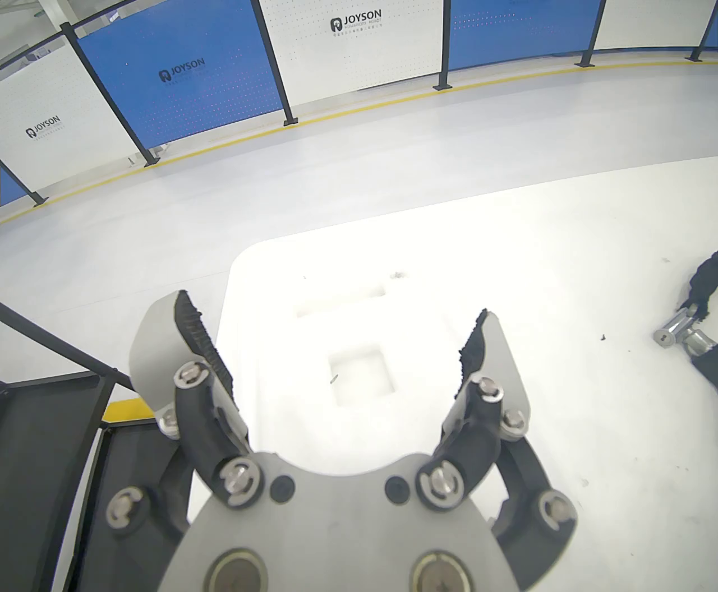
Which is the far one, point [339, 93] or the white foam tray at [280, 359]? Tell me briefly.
Point [339, 93] is further away.

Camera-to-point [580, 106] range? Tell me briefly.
Looks like 1.8 m.

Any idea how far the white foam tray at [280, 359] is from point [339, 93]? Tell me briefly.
Around 2.8 m, point to point.

